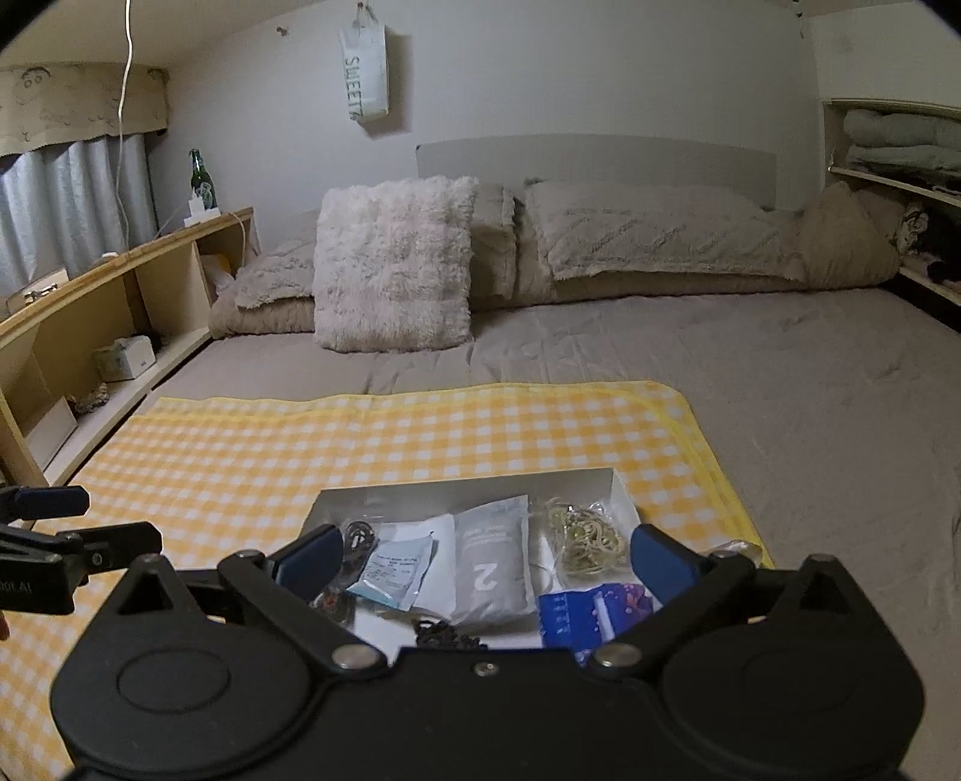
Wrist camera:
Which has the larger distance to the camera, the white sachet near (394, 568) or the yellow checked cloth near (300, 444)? the yellow checked cloth
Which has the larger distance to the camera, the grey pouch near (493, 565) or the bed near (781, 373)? the bed
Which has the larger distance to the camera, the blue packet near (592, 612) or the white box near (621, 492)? the white box
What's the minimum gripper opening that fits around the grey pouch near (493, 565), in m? 0.065 m
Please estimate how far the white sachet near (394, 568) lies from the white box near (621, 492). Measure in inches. 9.0 in
